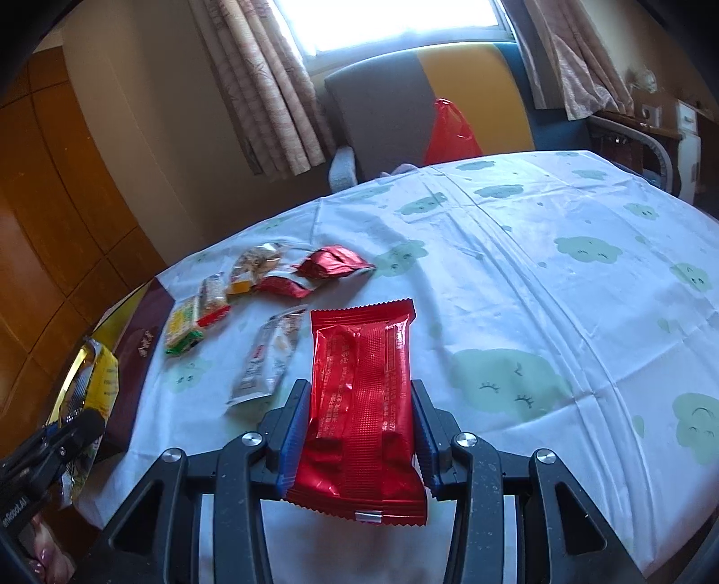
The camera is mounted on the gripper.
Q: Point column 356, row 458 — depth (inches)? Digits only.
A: 3.6
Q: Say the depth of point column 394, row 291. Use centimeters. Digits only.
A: 21.6
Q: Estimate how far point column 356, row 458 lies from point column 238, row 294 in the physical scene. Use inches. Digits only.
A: 10.5
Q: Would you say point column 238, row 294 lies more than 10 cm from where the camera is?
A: Yes
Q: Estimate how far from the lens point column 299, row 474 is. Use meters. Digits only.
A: 0.090
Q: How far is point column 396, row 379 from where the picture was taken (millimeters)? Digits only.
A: 111
